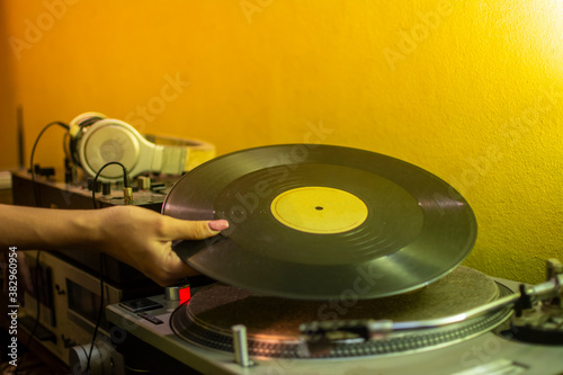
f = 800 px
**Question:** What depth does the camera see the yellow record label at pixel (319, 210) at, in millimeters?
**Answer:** 784 mm

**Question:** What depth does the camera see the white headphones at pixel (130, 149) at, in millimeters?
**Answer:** 1023 mm

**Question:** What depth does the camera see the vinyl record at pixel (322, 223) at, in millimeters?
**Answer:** 762 mm

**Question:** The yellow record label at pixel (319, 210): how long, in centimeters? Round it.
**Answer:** 10 cm

